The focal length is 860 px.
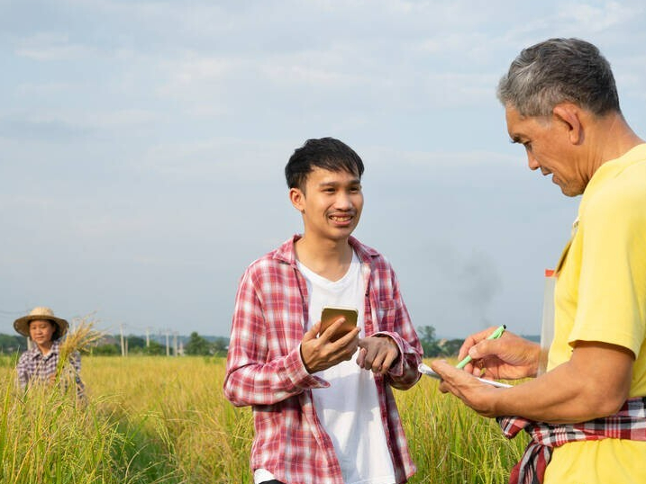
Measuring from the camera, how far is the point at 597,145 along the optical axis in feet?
6.48

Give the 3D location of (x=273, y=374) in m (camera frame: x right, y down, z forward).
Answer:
(-0.16, 0.43, 2.79)

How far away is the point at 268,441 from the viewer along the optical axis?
291 centimetres

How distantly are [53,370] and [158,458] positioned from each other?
1271 millimetres

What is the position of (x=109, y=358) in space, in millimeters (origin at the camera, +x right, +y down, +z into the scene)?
(-4869, 2662, 19327)

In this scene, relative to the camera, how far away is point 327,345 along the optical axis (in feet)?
8.81

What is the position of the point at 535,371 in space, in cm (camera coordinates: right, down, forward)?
(61, 37, 249)

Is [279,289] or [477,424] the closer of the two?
[279,289]

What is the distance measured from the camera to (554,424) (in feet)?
6.39

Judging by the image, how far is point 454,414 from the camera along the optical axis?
18.0ft

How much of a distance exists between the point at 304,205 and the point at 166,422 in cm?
490

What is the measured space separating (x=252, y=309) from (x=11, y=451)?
170 centimetres

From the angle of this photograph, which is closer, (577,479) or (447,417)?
(577,479)

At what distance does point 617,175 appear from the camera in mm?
1846

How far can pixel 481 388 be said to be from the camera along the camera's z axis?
206 centimetres

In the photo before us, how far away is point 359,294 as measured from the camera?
3118 millimetres

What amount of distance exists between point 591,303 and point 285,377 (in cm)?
124

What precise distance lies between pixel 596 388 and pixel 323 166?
62.8 inches

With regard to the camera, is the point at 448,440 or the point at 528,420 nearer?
the point at 528,420

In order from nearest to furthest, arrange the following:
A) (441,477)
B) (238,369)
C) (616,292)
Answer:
(616,292) → (238,369) → (441,477)

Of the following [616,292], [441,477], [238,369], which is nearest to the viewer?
[616,292]

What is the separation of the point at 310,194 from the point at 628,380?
62.2 inches

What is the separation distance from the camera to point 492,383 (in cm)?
210
